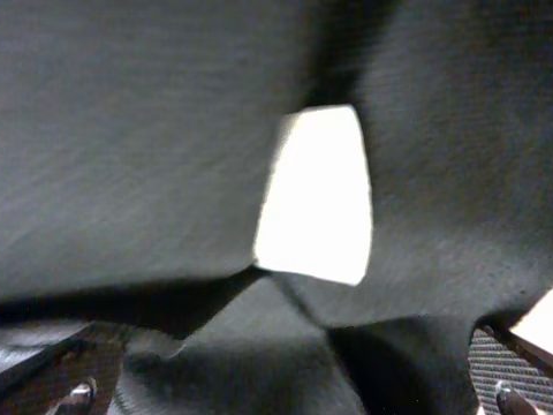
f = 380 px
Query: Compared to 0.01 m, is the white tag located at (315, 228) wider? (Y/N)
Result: Y
